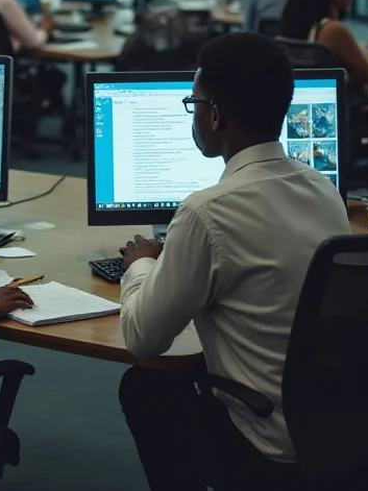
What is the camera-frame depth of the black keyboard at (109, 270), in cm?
294.1
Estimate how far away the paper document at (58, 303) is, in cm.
271.9
